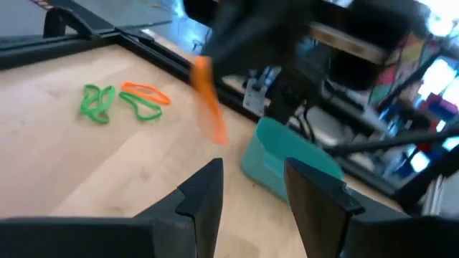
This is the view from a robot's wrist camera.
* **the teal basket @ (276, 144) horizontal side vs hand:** right
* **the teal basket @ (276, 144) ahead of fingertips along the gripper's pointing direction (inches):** 10.7
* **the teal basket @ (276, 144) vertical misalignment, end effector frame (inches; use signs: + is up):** -4.0
